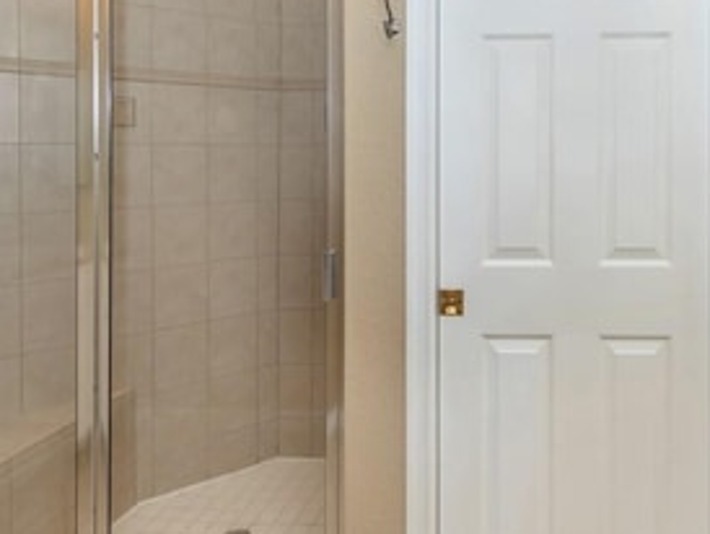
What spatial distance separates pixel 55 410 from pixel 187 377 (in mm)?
333

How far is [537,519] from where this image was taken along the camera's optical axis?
1736 millimetres

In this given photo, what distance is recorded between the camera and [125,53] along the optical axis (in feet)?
6.56

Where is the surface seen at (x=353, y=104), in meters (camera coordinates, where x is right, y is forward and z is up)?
(0.01, 1.65, 0.40)

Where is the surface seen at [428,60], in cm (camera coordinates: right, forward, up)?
(19, 159, 50)

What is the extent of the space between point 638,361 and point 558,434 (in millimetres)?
271

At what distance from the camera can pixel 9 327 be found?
2112 millimetres

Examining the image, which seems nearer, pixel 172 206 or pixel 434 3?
pixel 434 3

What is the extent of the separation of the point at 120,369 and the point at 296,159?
77 cm

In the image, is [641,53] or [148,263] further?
[148,263]

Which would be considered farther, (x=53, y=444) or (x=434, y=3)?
(x=53, y=444)

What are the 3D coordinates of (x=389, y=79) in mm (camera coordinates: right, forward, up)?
(94, 1614, 463)

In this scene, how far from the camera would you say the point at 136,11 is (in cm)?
198

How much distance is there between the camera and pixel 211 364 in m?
2.18

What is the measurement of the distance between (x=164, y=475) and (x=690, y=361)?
1529 millimetres

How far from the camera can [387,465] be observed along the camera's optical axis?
5.77ft

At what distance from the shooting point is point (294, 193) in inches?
77.3

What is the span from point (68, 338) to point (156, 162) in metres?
0.53

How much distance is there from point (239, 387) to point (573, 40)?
1.39 meters

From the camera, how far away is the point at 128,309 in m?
2.10

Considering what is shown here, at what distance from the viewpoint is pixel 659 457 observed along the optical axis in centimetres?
164
